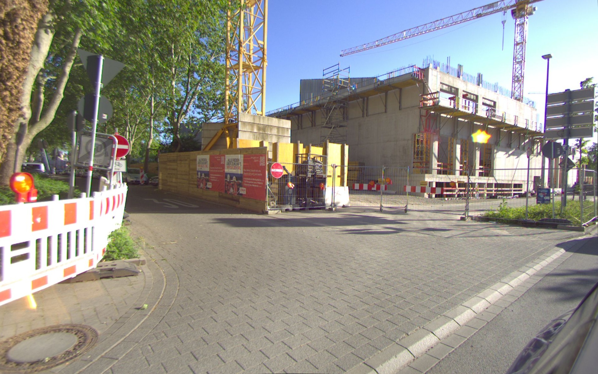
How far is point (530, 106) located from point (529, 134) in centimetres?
348

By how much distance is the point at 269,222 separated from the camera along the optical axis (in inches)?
368

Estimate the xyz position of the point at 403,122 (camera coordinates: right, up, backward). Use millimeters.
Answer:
(10321, 5601, -29382)

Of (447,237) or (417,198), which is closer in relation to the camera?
(447,237)

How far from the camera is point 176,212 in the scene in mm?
10601

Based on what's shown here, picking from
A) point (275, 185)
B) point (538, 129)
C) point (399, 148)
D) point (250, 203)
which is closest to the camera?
point (250, 203)

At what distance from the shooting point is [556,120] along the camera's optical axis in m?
15.1

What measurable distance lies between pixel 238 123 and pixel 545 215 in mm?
14853

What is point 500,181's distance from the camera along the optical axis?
3919cm

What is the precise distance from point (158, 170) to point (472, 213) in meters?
20.0

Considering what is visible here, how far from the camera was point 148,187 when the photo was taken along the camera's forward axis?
23.1 m

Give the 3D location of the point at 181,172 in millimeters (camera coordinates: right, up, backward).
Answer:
(-6940, 660, -18913)

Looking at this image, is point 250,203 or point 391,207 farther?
point 391,207

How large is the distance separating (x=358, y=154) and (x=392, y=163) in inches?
187

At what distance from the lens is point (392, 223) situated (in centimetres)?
992

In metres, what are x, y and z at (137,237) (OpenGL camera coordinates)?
(-3.27, -1.08, -6.42)

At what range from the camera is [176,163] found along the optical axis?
19.4 metres

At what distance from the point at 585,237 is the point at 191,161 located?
17064 millimetres

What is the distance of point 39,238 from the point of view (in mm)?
4197

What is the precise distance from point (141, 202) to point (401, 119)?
24.4 meters

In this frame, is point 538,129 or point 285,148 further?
point 538,129

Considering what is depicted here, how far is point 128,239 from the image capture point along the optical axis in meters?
6.29

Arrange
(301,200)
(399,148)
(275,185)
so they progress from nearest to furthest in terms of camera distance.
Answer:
1. (301,200)
2. (275,185)
3. (399,148)
